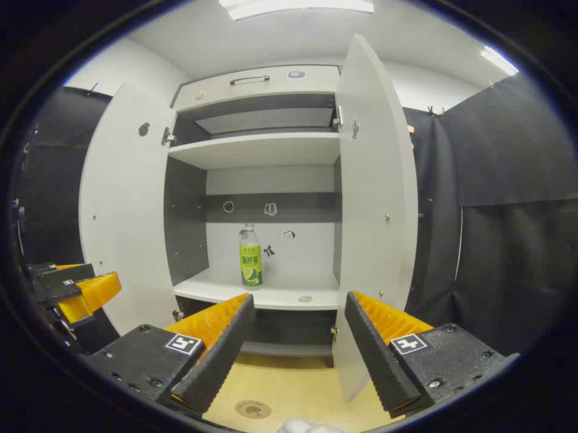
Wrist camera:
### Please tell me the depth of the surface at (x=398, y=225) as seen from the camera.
16.8 centimetres

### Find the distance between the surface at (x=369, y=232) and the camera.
25.4 centimetres

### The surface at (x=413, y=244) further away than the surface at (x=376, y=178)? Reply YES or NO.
NO

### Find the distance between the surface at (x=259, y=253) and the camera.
55.2 centimetres

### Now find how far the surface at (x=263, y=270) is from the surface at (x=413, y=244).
60.7 centimetres

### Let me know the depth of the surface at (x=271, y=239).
68.1 centimetres

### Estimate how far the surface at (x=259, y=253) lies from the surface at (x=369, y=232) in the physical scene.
37.3 centimetres

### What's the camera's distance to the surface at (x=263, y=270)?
68.6 centimetres

